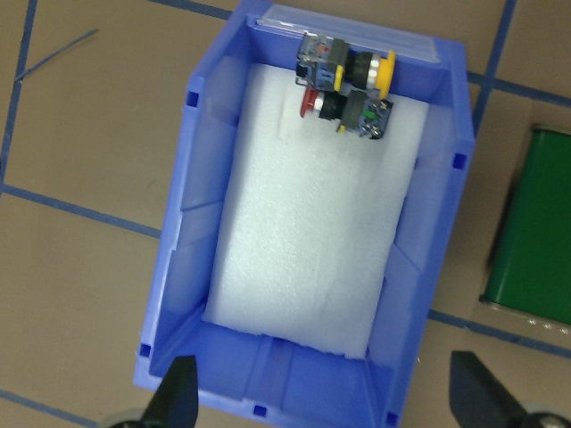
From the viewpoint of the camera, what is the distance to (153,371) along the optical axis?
1.073ft

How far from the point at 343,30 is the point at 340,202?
0.151 m

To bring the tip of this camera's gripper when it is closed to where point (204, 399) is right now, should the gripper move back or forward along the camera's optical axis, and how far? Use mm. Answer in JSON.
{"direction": "forward", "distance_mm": 164}

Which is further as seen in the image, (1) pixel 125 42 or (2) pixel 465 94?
(1) pixel 125 42

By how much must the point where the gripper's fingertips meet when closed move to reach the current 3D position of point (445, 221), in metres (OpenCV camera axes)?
(0.098, -0.053, 0.130)

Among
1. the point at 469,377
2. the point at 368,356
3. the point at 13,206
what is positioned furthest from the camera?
the point at 13,206

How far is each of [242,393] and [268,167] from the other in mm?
201

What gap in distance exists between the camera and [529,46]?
0.395 metres

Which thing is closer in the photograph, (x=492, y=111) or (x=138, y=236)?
(x=492, y=111)

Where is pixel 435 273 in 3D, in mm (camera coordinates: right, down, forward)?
(105, 41, 294)

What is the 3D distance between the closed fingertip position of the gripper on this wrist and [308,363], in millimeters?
247

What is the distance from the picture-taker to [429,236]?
11.75 inches

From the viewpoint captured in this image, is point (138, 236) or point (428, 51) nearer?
point (428, 51)

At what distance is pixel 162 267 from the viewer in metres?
0.315

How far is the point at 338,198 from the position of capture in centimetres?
39.4

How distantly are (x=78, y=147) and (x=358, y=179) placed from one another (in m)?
0.300

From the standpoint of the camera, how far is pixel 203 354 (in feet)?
1.208

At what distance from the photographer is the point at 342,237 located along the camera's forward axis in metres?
0.398

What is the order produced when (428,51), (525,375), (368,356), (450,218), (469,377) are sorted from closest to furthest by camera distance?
1. (469,377)
2. (450,218)
3. (428,51)
4. (368,356)
5. (525,375)

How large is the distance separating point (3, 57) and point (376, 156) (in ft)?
1.351

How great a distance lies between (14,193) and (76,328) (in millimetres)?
167

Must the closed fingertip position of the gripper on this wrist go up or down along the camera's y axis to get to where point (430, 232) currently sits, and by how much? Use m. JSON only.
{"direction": "up", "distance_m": 0.045}

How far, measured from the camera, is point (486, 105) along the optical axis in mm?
404

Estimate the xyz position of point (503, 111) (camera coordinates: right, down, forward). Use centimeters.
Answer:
(21.0, -10.2, 40.3)

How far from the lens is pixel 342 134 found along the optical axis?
1.274ft

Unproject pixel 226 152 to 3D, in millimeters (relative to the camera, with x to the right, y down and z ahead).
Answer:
(-56, -57, 374)

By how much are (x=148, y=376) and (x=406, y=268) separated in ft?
0.723
